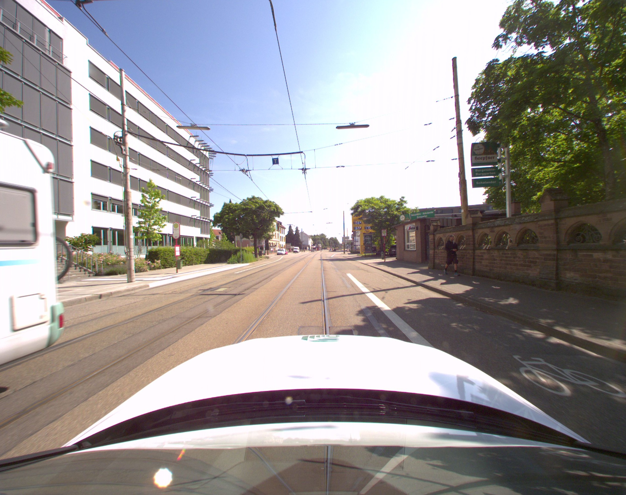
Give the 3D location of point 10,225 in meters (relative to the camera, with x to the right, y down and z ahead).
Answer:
(-3.29, -0.22, 2.52)

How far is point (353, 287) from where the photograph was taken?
910 centimetres

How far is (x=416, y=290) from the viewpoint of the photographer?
27.9 ft

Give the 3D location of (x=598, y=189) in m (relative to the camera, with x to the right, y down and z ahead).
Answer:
(9.60, -1.89, 7.99)

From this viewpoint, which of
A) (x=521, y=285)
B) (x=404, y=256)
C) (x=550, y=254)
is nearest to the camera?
(x=550, y=254)

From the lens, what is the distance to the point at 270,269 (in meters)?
19.2

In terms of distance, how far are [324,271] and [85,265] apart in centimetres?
1364

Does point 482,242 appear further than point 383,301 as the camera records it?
Yes

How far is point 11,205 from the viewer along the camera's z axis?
99.9 inches

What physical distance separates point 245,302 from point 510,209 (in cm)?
1023

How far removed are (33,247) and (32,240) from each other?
0.27ft

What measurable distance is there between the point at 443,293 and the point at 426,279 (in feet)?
8.34

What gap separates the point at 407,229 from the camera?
1842cm

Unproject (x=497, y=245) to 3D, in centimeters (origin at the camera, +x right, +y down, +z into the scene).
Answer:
(684, -3, 889)

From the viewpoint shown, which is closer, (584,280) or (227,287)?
(584,280)

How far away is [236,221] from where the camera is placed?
3511 centimetres

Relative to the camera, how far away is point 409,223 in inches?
752

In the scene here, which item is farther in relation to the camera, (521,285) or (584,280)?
(521,285)

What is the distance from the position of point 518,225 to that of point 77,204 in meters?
11.1

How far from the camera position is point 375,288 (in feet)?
29.2

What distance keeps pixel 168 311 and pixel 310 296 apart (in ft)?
13.1

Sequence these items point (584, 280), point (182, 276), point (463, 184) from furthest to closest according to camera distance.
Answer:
point (182, 276), point (463, 184), point (584, 280)

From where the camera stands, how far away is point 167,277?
1495 cm
